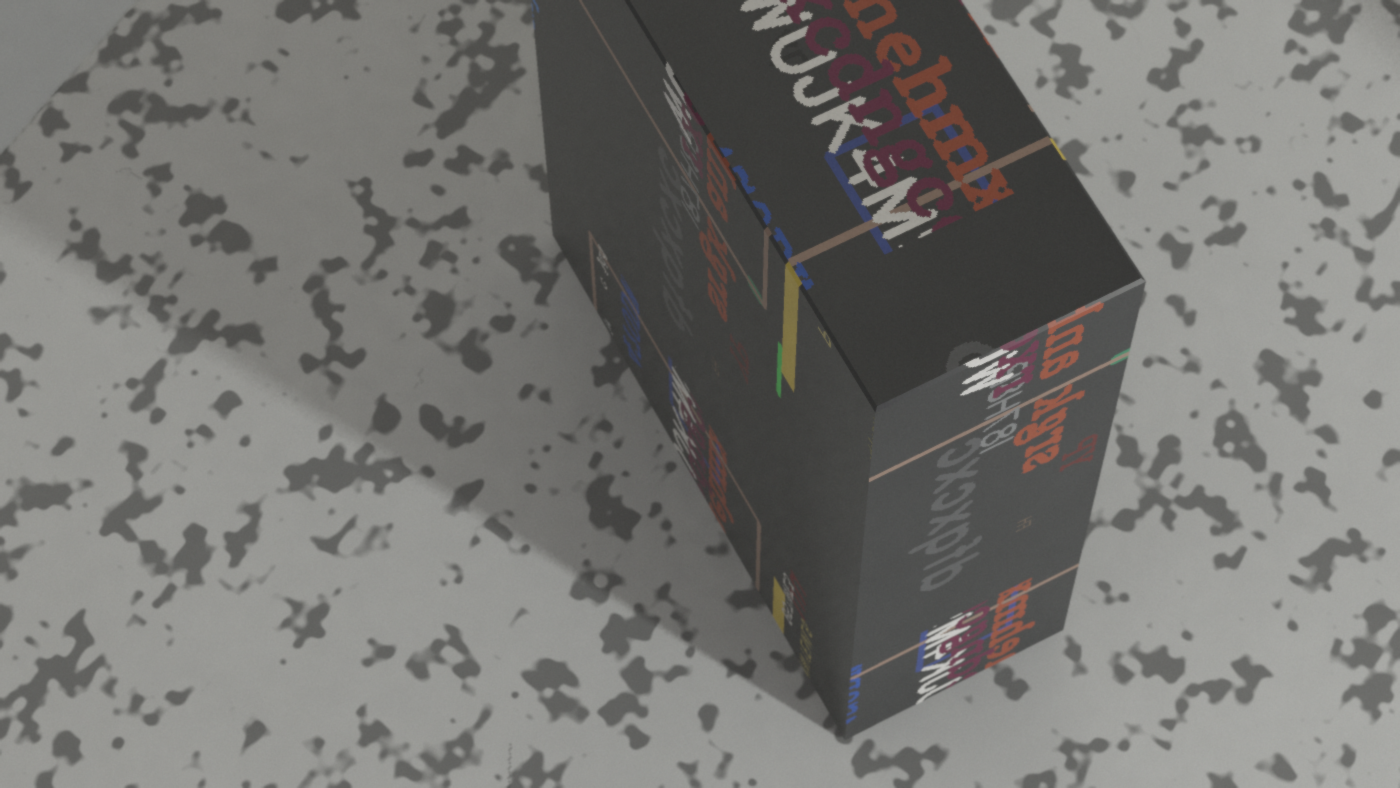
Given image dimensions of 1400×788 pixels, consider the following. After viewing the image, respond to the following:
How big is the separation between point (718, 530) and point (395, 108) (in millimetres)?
153

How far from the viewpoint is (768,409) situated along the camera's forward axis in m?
0.796

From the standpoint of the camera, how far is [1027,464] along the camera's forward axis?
77.8cm

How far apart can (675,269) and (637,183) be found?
0.022 metres

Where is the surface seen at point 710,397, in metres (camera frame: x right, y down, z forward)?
(0.003, 0.001, 0.848)

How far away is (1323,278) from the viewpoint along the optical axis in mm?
938

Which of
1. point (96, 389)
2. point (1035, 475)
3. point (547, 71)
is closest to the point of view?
point (1035, 475)

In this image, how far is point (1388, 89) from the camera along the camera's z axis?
37.90 inches

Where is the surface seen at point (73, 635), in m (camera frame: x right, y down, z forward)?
(-0.159, 0.061, 0.895)

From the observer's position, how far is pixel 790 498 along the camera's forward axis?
816 millimetres

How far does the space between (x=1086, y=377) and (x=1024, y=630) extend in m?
0.143

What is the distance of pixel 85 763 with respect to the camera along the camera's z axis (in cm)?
88.1

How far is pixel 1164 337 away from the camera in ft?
3.052

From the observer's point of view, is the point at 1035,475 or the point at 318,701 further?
the point at 318,701

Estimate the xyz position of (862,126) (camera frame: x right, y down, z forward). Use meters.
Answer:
(0.034, -0.056, 0.736)

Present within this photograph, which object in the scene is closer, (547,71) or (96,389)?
(547,71)

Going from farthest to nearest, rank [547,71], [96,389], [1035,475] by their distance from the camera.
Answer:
[96,389], [547,71], [1035,475]

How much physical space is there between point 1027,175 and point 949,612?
0.475 feet

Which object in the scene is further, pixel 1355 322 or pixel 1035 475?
pixel 1355 322

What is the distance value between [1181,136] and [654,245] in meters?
0.193

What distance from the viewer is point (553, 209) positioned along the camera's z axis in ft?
3.040

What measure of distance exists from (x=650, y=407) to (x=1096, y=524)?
120mm

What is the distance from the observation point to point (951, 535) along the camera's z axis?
0.792 meters
